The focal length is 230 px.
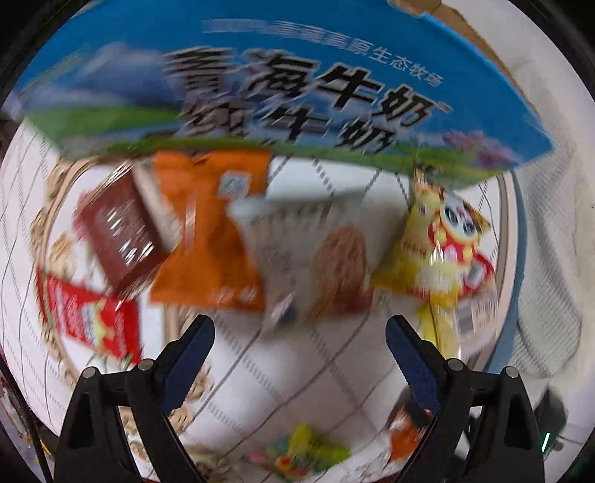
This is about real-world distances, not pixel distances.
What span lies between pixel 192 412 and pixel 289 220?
16.9cm

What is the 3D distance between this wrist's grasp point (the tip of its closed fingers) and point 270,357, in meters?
0.045

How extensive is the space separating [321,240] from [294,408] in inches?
5.12

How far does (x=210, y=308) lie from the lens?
139 millimetres

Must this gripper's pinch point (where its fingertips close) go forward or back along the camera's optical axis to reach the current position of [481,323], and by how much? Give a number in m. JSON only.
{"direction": "forward", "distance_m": 0.049}

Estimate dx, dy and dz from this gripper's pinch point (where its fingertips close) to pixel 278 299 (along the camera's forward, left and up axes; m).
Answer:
(0.013, 0.013, 0.004)

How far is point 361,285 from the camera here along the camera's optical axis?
0.152 metres

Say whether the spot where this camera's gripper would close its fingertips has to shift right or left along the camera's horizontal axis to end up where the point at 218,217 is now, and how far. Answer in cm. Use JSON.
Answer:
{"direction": "left", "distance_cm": 5.1}

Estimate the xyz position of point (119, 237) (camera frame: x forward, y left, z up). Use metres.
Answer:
(0.127, 0.130, 0.011)

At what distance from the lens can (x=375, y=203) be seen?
161 millimetres

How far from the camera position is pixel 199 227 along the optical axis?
0.136 meters

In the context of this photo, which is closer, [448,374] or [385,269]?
[448,374]

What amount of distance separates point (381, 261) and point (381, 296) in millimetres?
26

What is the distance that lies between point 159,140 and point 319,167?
0.112 m

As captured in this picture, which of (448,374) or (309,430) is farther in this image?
(309,430)

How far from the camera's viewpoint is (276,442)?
14.6 cm

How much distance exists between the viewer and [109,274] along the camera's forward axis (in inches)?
4.94

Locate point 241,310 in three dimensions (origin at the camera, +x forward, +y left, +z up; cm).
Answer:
(14.2, 3.7, -3.8)

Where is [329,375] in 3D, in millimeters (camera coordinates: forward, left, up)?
(148, -22, -90)

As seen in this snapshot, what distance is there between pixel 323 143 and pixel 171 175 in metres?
0.101

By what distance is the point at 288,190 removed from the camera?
0.489ft

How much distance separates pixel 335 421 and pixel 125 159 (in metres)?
0.271

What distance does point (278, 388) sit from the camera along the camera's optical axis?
14.5cm

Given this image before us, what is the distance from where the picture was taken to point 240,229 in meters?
0.141
